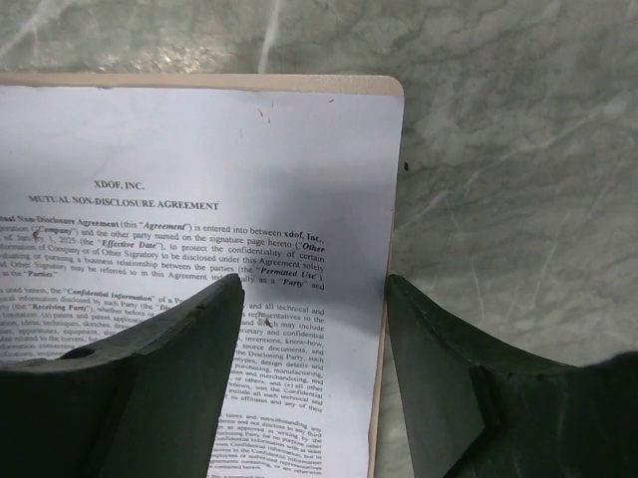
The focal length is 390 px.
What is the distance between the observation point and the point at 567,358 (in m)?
0.20

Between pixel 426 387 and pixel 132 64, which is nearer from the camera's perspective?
pixel 426 387

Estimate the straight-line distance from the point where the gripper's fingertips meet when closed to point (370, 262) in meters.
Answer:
0.03

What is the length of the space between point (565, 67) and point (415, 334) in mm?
121

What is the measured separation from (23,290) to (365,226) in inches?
6.03

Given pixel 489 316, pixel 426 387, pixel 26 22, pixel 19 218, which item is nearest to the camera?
pixel 426 387

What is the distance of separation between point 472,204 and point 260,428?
0.15m

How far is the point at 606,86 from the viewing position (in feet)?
0.49

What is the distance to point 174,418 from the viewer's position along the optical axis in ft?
0.28

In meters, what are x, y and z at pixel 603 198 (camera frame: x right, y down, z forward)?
(0.119, -0.017, 0.167)

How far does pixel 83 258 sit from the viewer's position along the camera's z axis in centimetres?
16.6

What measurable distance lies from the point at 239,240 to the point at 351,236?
0.147 ft

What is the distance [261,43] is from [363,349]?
13.3 cm

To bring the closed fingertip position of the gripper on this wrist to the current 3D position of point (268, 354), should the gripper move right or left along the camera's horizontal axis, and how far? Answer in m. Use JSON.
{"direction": "left", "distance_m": 0.021}

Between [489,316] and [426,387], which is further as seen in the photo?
[489,316]

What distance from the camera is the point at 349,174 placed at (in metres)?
0.15

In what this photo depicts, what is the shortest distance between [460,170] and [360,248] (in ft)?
0.17

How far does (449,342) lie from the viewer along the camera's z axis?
0.08 m

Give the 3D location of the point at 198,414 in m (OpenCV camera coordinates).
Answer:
(-0.033, 0.046, 0.102)

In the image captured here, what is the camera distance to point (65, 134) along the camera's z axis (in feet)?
0.49

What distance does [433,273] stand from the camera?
17.7 cm

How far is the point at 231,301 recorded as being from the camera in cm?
13.5

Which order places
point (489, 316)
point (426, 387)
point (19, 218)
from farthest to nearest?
point (489, 316) → point (19, 218) → point (426, 387)

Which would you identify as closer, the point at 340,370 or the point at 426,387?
the point at 426,387

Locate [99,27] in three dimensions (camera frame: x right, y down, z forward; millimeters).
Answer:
(-81, -75, 138)

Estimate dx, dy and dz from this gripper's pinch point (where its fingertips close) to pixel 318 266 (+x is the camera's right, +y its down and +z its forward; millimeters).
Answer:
(2, -7, 10)

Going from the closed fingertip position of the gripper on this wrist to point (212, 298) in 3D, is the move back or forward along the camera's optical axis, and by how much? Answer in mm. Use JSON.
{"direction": "back", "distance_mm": 32}
